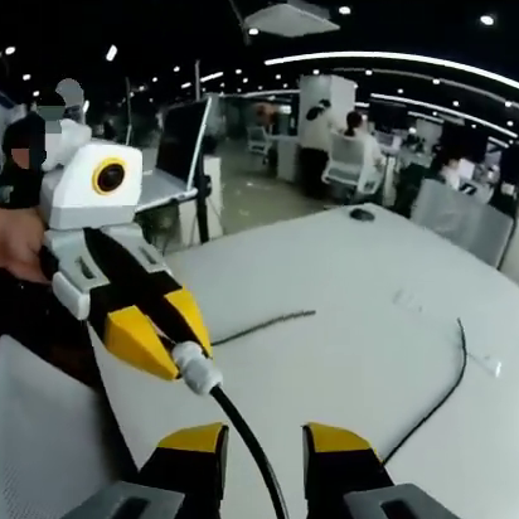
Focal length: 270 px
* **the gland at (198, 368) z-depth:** 0.139 m
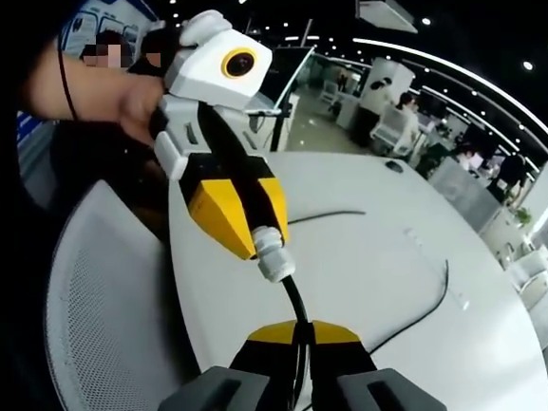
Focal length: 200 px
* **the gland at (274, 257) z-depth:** 0.109 m
